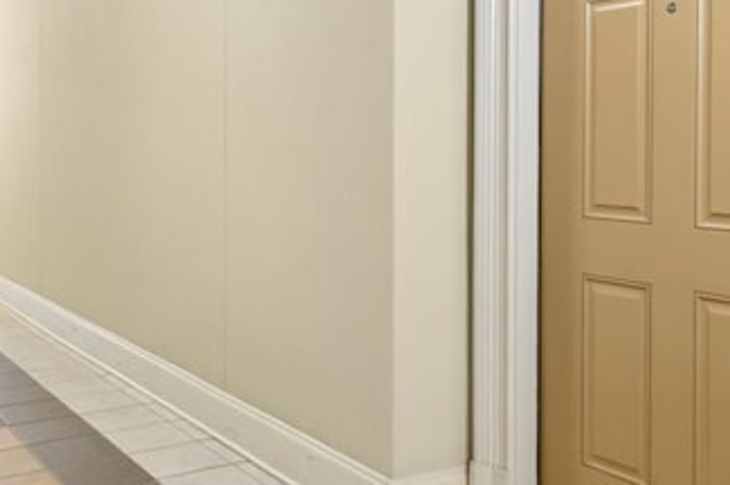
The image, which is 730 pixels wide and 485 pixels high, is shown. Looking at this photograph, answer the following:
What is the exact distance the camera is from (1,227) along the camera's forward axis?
6.99m

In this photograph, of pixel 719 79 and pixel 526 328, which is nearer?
pixel 719 79

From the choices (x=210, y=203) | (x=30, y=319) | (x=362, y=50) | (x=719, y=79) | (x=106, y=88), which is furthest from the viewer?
(x=30, y=319)

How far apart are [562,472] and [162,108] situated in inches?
96.4

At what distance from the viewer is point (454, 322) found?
2.95m

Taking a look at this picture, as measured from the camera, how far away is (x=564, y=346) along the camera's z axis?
9.35 feet

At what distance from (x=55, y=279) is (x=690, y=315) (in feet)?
14.4

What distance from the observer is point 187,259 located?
4.03 metres

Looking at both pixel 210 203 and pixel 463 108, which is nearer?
pixel 463 108

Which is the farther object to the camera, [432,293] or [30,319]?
[30,319]

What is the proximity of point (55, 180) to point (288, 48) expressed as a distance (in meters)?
3.08

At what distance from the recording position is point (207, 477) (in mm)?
3391

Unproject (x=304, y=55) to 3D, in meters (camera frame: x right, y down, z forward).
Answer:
(-0.22, -0.67, 3.14)

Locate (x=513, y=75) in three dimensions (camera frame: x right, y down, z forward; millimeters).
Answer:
(456, -520, 2792)

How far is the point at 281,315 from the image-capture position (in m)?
3.35

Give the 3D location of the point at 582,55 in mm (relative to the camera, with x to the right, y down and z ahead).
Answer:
(647, -563, 2705)

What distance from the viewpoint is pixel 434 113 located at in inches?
112

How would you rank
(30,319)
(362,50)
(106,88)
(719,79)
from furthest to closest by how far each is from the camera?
(30,319) > (106,88) > (362,50) > (719,79)

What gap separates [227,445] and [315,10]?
179cm

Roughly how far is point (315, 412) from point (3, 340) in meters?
3.32

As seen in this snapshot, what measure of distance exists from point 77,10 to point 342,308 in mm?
3222

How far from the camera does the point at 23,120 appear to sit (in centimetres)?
637

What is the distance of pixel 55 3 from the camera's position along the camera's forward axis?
5635 millimetres
